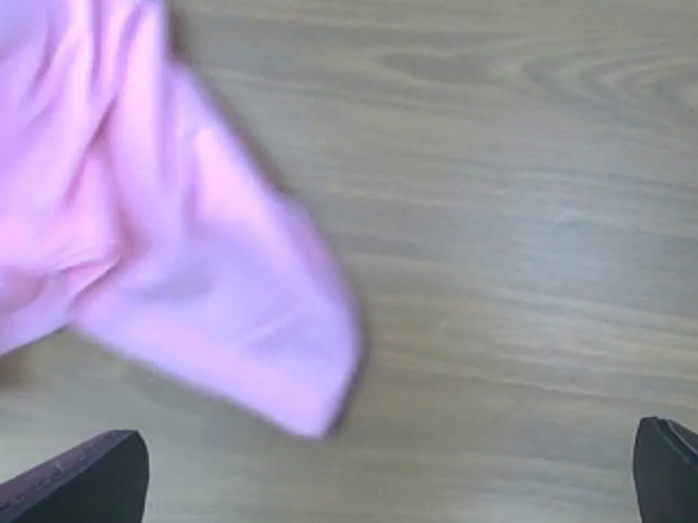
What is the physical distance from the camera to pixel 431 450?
1.121 feet

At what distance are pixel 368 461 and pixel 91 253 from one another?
0.466 ft

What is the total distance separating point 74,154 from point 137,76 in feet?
0.136

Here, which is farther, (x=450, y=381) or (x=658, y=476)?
(x=450, y=381)

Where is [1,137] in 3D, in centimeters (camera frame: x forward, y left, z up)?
(36.9, 14.3, 5.1)

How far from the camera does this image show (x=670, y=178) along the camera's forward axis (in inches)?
13.09

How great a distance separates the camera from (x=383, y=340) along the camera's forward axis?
34.5 centimetres

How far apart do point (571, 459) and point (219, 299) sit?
157 mm

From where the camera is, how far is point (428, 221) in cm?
34.4

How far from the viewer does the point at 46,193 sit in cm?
36.6

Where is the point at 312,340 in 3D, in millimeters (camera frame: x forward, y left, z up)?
(348, 14, -32)

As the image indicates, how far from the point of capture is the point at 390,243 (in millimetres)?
346

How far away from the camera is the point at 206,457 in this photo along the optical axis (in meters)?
0.354

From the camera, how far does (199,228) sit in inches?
13.99

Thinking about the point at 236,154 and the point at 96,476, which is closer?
the point at 96,476

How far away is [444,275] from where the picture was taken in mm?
343

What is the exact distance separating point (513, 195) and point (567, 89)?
1.84 inches

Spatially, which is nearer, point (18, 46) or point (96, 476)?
point (96, 476)

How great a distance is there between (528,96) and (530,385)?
11.5 centimetres

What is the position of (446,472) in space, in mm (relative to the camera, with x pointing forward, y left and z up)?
(341, -40, -86)

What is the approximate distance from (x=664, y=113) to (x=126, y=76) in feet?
0.709
